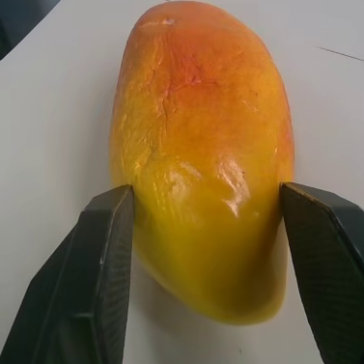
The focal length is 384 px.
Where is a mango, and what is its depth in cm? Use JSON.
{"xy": [198, 152], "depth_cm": 9.0}
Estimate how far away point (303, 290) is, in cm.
8.5
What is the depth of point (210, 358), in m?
0.104
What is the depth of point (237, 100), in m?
0.099
